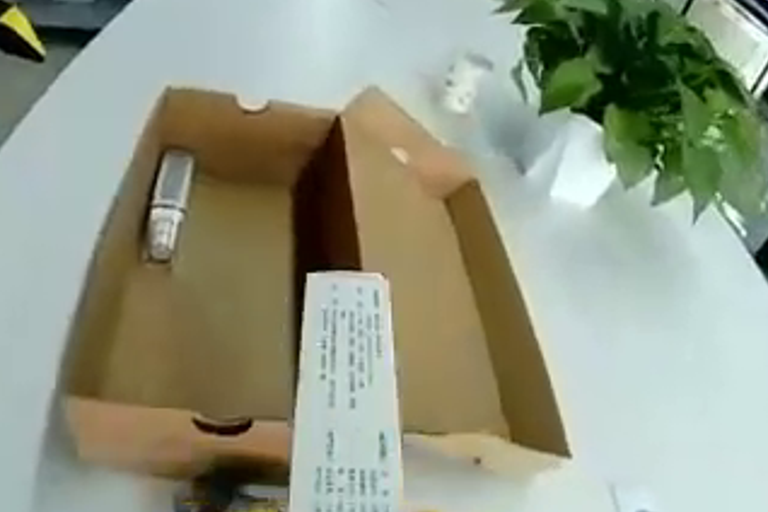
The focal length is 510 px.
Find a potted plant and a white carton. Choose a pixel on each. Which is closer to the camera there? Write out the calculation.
Potted plant: at (633, 90), depth ≈ 47.1 cm
White carton: at (344, 464), depth ≈ 11.4 cm
Comparison: 11.4 < 47.1
Closer to the camera: white carton
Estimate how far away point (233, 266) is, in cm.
39.3
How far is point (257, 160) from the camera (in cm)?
44.7
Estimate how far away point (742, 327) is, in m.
0.593
